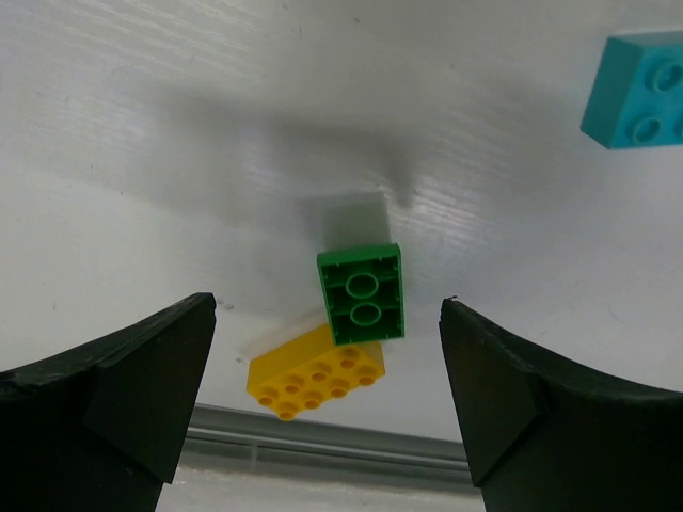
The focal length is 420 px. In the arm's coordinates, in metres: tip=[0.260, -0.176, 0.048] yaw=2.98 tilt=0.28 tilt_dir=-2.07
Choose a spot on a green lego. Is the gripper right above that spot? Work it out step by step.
Green lego: pixel (359, 277)
Spot straight below the gripper: (322, 277)
Gap right in the picture ~ 0.015 m
Gap up in the picture ~ -0.004 m
Picture right, in the arm's axes = (cos(yaw), sin(yaw)) = (cos(2.98), sin(2.98)) = (-0.987, 0.161)
Picture up, in the arm's axes = (-sin(yaw), cos(yaw)) = (-0.161, -0.987)
Move = gap right * picture right + gap up * picture up = 0.015 * (-0.987, 0.161) + (-0.004) * (-0.161, -0.987) = (-0.014, 0.006) m
Target = tip + move = (0.260, -0.176) + (-0.014, 0.006) = (0.246, -0.170) m
Length of the move = sqrt((-0.014)**2 + 0.006**2) = 0.015 m
Lined up (within 0.02 m)? 0.015 < 0.02, so yes
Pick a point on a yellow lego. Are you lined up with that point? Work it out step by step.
Yellow lego: pixel (306, 372)
Spot straight below the gripper: (322, 277)
Gap right in the picture ~ -0.008 m
Gap up in the picture ~ -0.060 m
Picture right, in the arm's axes = (cos(yaw), sin(yaw)) = (cos(2.98), sin(2.98)) = (-0.987, 0.161)
Picture up, in the arm's axes = (-sin(yaw), cos(yaw)) = (-0.161, -0.987)
Move = gap right * picture right + gap up * picture up = -0.008 * (-0.987, 0.161) + (-0.060) * (-0.161, -0.987) = (0.018, 0.058) m
Target = tip + move = (0.260, -0.176) + (0.018, 0.058) = (0.278, -0.118) m
Length of the move = sqrt(0.018**2 + 0.058**2) = 0.061 m
Lined up (within 0.02 m)? 0.061 >= 0.02, so no
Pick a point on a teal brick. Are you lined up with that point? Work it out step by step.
Teal brick: pixel (634, 111)
Spot straight below the gripper: (322, 277)
Gap right in the picture ~ 0.100 m
Gap up in the picture ~ 0.062 m
Picture right, in the arm's axes = (cos(yaw), sin(yaw)) = (cos(2.98), sin(2.98)) = (-0.987, 0.161)
Picture up, in the arm's axes = (-sin(yaw), cos(yaw)) = (-0.161, -0.987)
Move = gap right * picture right + gap up * picture up = 0.100 * (-0.987, 0.161) + 0.062 * (-0.161, -0.987) = (-0.109, -0.045) m
Target = tip + move = (0.260, -0.176) + (-0.109, -0.045) = (0.151, -0.221) m
Length of the move = sqrt((-0.109)**2 + (-0.045)**2) = 0.118 m
Lined up (within 0.02 m)? 0.118 >= 0.02, so no
